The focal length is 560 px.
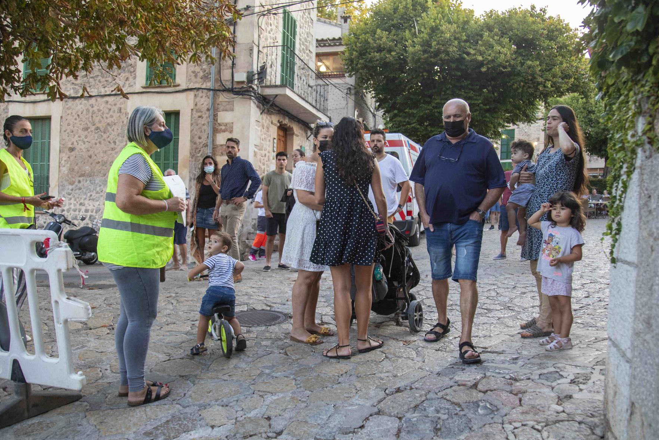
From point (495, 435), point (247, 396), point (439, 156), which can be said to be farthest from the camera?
point (439, 156)

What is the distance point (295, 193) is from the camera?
193 inches

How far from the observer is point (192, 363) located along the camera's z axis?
4364 millimetres

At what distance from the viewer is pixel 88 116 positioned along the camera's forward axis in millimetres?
14465

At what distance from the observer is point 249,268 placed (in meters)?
9.64

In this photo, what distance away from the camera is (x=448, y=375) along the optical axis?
381cm

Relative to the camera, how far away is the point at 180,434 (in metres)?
3.11

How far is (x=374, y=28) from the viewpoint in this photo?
79.8ft

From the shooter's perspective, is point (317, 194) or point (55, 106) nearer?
point (317, 194)

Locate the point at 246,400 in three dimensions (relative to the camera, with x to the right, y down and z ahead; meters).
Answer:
(-0.53, 1.15, 3.57)

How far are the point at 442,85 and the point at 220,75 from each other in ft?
39.8

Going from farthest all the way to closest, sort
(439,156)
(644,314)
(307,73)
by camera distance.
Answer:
(307,73)
(439,156)
(644,314)

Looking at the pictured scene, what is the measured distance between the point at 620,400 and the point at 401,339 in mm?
2598

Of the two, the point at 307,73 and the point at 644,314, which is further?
the point at 307,73

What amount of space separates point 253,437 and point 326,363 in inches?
49.3

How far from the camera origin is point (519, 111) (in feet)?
78.3

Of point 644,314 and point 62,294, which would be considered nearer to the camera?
point 644,314

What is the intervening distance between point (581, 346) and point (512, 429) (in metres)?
1.67

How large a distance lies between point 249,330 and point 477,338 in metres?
2.08

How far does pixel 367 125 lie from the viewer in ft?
96.8

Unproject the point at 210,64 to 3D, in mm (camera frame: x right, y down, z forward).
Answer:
(-2903, -3785, 13649)

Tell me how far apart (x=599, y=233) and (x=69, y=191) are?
1431 cm

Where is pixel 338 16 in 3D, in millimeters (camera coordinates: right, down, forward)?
(542, -11678, 32268)
